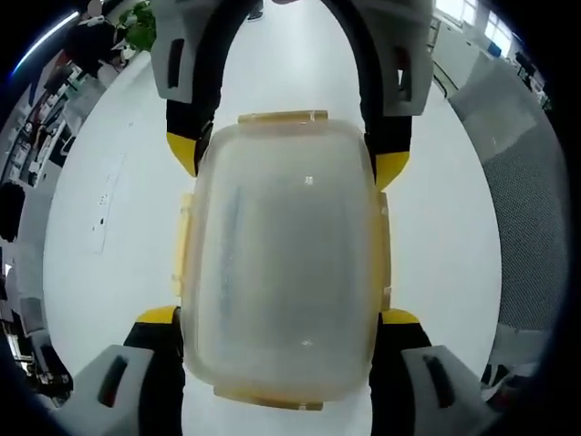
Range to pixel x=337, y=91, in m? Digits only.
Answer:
0.212
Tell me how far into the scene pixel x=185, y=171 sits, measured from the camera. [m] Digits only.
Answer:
0.196
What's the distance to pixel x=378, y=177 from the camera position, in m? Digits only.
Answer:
0.110
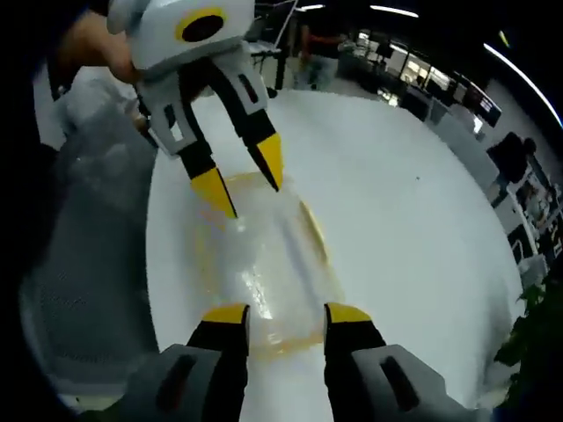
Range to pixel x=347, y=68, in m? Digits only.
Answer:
3.168
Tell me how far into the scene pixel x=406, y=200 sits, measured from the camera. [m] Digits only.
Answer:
0.329
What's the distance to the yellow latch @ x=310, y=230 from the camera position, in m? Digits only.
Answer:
0.262
